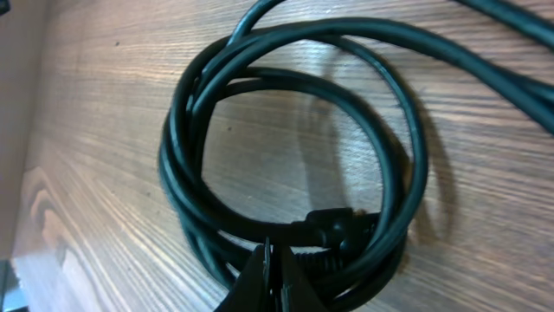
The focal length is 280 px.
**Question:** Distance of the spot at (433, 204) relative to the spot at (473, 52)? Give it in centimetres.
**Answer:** Just about 6.0 cm.

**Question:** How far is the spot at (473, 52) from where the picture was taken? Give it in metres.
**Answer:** Looks like 0.105 m.

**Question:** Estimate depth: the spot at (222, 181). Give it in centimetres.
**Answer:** About 18.8 cm.

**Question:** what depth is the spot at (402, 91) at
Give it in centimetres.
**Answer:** I'd estimate 11.6 cm.

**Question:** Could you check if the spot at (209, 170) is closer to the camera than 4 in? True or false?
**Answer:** False

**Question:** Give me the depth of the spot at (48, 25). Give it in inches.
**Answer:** 21.3 in.

